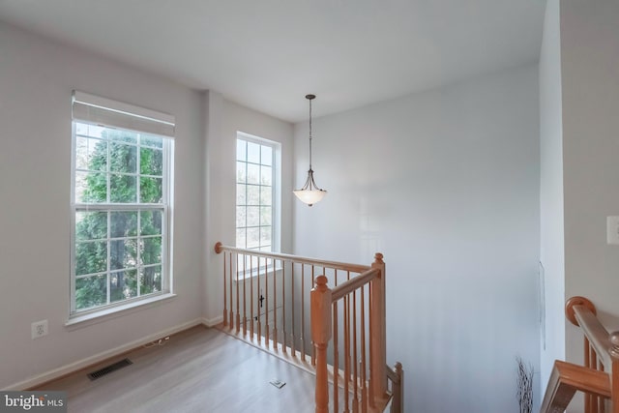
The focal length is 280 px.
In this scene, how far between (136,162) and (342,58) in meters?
2.10

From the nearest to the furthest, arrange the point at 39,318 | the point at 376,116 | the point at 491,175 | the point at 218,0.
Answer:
the point at 218,0
the point at 39,318
the point at 491,175
the point at 376,116

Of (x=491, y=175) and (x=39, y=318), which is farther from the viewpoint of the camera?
(x=491, y=175)

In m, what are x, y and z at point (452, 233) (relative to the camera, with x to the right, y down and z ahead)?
(1.47, 0.28, 2.86)

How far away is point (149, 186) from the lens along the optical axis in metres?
2.70

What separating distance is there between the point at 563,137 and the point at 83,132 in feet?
10.5

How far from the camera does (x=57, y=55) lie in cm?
210

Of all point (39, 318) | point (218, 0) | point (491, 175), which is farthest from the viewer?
point (491, 175)

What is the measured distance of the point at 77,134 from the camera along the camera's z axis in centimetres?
225

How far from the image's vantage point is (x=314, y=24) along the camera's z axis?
193cm

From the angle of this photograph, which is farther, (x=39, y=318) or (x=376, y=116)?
(x=376, y=116)

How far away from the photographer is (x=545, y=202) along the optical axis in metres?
2.02

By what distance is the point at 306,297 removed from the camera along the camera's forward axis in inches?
158

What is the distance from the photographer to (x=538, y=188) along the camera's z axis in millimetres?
2414

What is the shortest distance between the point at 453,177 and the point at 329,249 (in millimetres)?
1774

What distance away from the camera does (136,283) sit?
8.58 feet

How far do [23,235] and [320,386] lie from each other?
7.42 feet

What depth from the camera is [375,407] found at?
1.84 meters

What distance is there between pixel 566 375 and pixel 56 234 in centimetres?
294

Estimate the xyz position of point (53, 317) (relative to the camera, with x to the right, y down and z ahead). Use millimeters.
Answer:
(-1932, 840, 2090)

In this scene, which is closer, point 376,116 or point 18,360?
point 18,360

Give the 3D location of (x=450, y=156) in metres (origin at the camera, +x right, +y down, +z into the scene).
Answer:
(1.46, -0.52, 2.87)

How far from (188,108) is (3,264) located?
1.97 m
